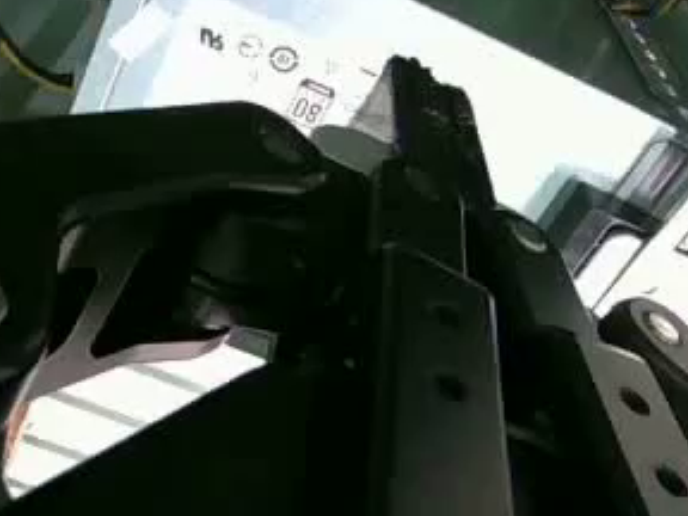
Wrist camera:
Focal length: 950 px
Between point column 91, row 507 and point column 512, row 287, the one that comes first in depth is point column 91, row 507.
